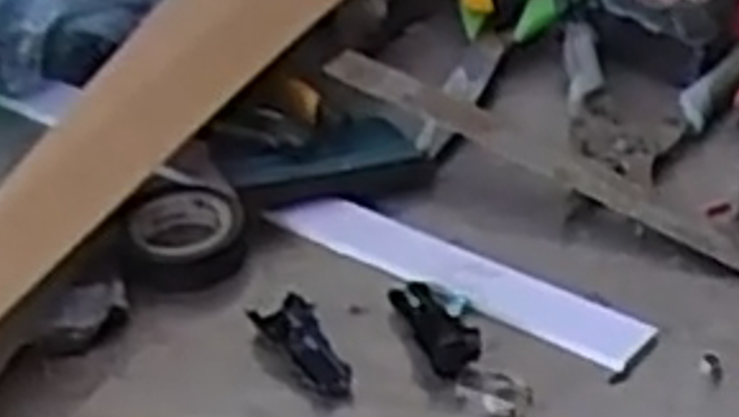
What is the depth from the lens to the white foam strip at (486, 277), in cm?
72.2
